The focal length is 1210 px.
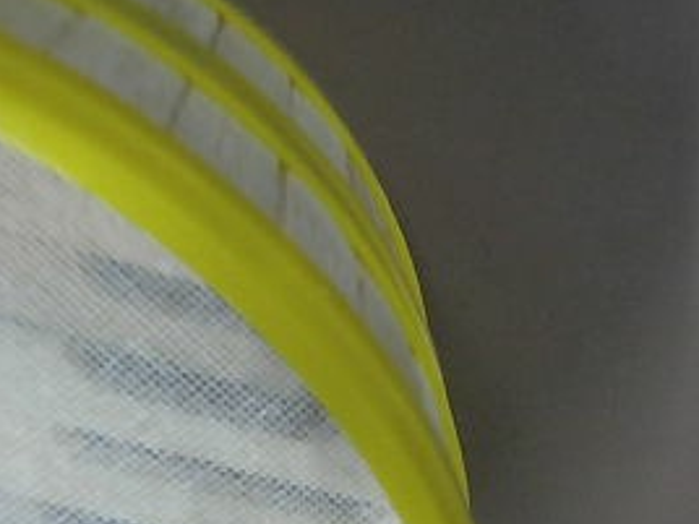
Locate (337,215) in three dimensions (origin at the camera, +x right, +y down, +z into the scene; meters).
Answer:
(-0.002, -0.007, 0.182)

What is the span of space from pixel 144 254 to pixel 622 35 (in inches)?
5.01

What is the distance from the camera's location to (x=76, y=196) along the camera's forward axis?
0.167 meters

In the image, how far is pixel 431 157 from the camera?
0.851ft

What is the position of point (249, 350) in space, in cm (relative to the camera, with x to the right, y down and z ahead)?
(-1.4, 1.3, 17.4)

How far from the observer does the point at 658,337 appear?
276 mm

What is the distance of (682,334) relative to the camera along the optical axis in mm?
276

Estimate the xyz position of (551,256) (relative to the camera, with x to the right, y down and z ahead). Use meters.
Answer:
(0.045, -0.001, 0.269)

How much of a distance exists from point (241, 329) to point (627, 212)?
122 millimetres

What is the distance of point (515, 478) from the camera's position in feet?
0.945

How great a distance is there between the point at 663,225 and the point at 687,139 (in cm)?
2.0

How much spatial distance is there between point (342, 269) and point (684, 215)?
0.407 ft

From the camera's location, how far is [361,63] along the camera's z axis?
9.90 inches

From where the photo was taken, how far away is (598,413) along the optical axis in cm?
28.3

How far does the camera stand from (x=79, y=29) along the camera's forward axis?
16.1 centimetres

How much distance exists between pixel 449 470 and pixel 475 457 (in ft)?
0.402

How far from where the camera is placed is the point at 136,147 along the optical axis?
0.145 m

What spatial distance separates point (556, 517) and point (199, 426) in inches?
5.42
